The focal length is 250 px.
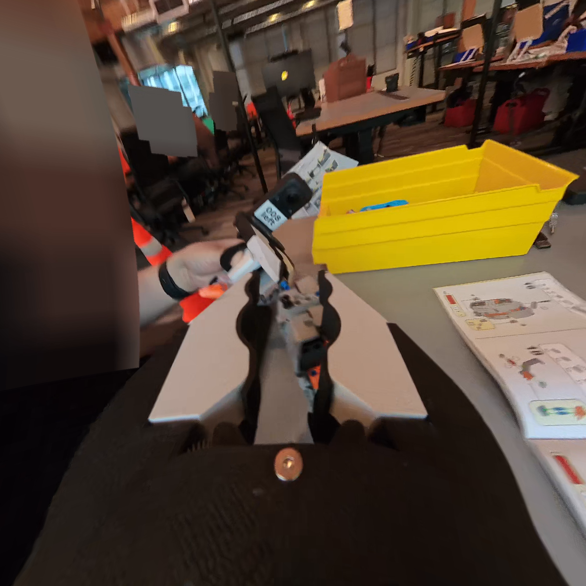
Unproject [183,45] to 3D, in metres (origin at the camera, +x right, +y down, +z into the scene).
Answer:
(-2.207, -5.009, 4.972)

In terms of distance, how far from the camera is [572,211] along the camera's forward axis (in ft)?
1.243

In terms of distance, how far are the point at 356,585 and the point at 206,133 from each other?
12.024ft

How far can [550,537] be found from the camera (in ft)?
0.479

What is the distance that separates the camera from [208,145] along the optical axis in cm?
297.3

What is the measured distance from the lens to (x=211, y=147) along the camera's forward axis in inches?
117.78

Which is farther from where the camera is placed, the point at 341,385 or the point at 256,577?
the point at 341,385

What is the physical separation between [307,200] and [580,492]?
34.7 cm

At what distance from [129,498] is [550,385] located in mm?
272

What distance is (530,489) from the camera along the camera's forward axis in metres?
0.163

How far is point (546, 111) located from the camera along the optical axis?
250.8 cm

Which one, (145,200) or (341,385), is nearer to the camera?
(341,385)

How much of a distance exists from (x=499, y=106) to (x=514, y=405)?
4.008 m

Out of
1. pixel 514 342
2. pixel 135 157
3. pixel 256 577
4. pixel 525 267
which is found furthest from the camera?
pixel 135 157

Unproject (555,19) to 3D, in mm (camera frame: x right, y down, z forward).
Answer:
(2725, -2849, 2557)

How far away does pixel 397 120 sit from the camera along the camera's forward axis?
4.654ft

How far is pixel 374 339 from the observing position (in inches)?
3.39
